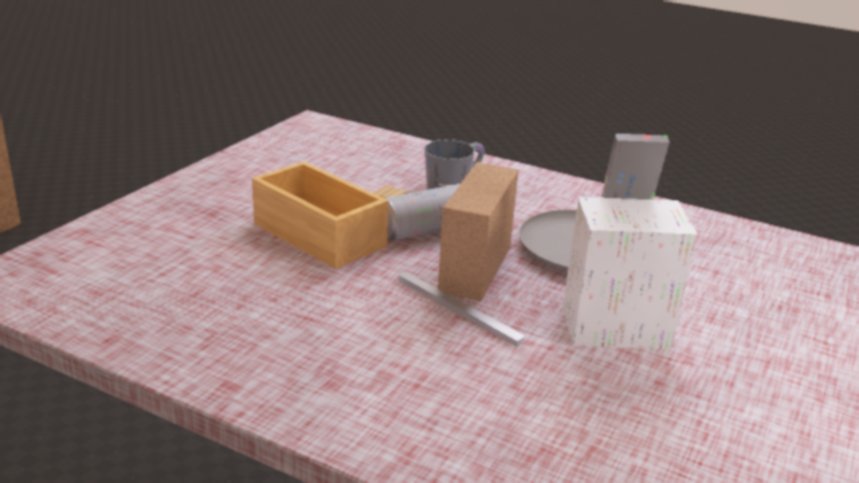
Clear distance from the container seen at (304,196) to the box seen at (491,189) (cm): 9.0 centimetres
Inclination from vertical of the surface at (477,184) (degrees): 90°
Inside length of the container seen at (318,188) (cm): 14.1 centimetres
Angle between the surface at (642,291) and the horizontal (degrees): 90°
